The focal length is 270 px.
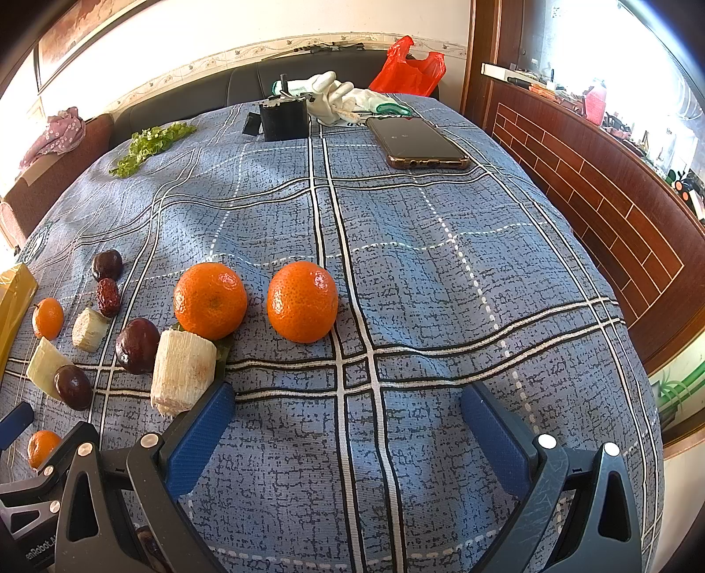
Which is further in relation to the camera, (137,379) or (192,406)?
(137,379)

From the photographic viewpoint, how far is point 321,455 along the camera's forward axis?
90 mm

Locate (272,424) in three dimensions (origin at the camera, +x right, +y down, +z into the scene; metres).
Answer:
(-0.031, 0.049, 0.100)

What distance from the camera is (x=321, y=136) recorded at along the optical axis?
11.10 inches

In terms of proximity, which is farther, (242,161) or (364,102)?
(364,102)

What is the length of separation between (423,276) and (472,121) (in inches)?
57.09

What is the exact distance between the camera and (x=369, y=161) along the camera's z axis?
225 millimetres

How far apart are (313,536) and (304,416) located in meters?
0.050

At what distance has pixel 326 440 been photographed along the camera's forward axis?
93 millimetres

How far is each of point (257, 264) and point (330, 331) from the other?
6.7 centimetres

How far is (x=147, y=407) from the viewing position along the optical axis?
10.4cm

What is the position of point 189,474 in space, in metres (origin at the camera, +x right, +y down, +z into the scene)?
(-0.051, 0.054, 0.063)

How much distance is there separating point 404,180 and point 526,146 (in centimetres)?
89.4

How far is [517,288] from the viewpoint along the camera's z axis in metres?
0.125

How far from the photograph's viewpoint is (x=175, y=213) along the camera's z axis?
0.177 metres

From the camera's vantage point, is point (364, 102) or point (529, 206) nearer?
point (529, 206)

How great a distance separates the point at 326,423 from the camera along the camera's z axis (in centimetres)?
9.8

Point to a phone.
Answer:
(419, 143)
